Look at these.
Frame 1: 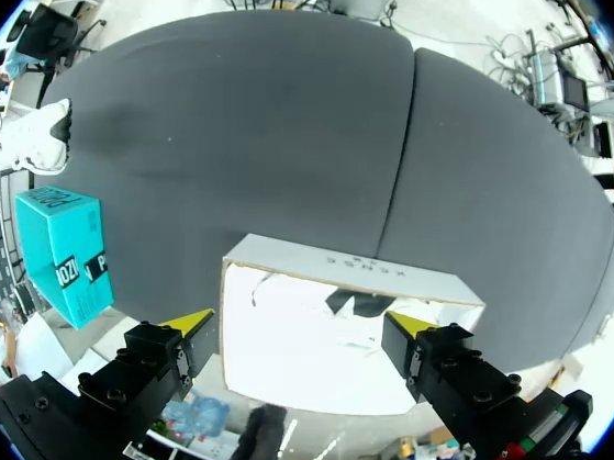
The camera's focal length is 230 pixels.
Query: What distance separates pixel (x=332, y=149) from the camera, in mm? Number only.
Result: 319
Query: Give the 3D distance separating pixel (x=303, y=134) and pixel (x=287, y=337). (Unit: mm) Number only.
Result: 290
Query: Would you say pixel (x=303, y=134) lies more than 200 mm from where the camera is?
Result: yes
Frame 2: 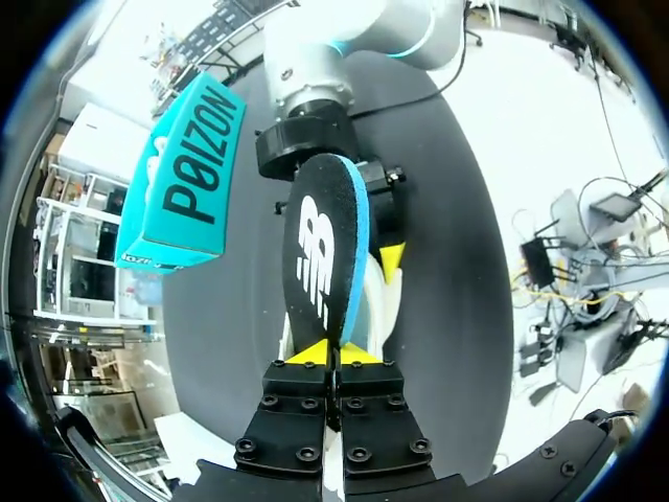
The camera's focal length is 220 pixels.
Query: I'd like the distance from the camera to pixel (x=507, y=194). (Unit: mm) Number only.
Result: 759
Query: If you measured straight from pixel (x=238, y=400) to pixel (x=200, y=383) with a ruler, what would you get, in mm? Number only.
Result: 131
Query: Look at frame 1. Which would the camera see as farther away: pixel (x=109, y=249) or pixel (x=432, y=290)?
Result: pixel (x=109, y=249)
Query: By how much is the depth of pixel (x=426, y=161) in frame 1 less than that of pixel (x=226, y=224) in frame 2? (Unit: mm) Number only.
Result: 50
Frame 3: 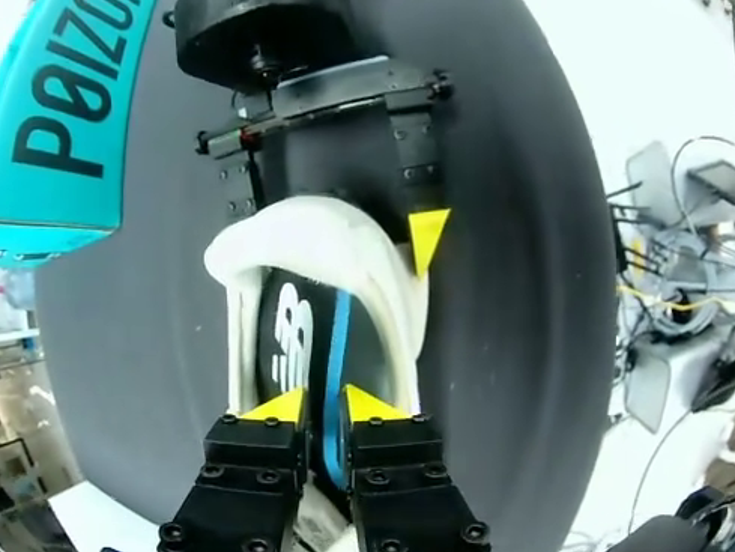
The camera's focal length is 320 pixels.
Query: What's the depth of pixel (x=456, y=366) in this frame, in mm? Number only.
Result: 188
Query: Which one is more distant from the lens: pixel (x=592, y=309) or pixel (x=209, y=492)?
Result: pixel (x=592, y=309)
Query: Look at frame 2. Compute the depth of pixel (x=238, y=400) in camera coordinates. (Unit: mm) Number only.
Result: 296
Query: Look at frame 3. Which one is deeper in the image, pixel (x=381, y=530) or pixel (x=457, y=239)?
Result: pixel (x=457, y=239)
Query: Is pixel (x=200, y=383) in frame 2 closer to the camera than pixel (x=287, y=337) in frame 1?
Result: no
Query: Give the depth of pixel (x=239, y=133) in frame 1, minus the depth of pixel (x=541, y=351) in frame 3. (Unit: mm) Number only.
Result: 144
